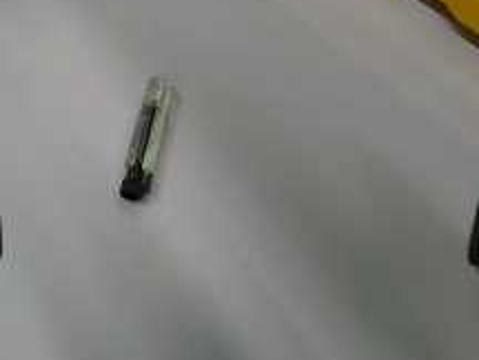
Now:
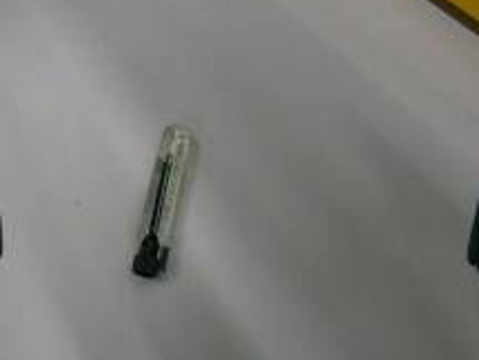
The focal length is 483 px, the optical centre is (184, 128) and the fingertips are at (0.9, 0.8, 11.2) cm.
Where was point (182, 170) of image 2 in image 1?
[165, 112]
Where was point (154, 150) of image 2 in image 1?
[140, 97]
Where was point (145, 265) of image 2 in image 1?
[131, 187]
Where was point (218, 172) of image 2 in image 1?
[198, 121]
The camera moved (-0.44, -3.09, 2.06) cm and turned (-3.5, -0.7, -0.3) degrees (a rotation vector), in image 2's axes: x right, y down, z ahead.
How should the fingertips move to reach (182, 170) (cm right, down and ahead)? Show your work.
In image 1: (165, 112)
Lens distortion: small
Corrected for the turn = (165, 112) rotated by (3.5, 0.7, 0.3) degrees = (171, 82)
Parallax in y = 82 − 170 = -88 px
Pixels from centre = 82 − 128 = -46 px
Depth = (focal length × move down − pixels from centre × move ahead) / parallax = (483 × (-3.09) − (-46) × 2.06) / (-88) = (-1492.47 − (-94.76)) / (-88) = -1397.71 / (-88) = 15.9 cm
Right of the camera = (x − centre x) × depth / focal length = (182 − 184) × 15.9 / 483 = -0.1 cm
Down from the camera = (y − centre y) × depth / focal length = (170 − 128) × 15.9 / 483 = 1.4 cm
Offset = (right, down, depth) − fingertips = (-0.1, 1.4, 15.9) − (0.9, 0.8, 11.2) = (-1.0, 0.6, 4.7) cm
If I closed now, would that point be between the fingertips? no
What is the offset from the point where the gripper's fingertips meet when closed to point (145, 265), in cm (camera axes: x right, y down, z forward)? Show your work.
In image 1: (131, 187)
Lens distortion: small
Corrected for the turn = (131, 187) rotated by (3.5, 0.7, 0.3) degrees = (137, 157)
Parallax in y = 157 − 265 = -108 px
Pixels from centre = 157 − 128 = 29 px
Depth = (focal length × move down − pixels from centre × move ahead) / parallax = (483 × (-3.09) − 29 × 2.06) / (-108) = (-1492.47 − 59.74) / (-108) = -1552.21 / (-108) = 14.4 cm
Right of the camera = (x − centre x) × depth / focal length = (145 − 184) × 14.4 / 483 = -1.2 cm
Down from the camera = (y − centre y) × depth / focal length = (265 − 128) × 14.4 / 483 = 4.1 cm
Offset = (right, down, depth) − fingertips = (-1.2, 4.1, 14.4) − (0.9, 0.8, 11.2) = (-2.1, 3.3, 3.2) cm
If I closed now, would that point be between the fingertips? no
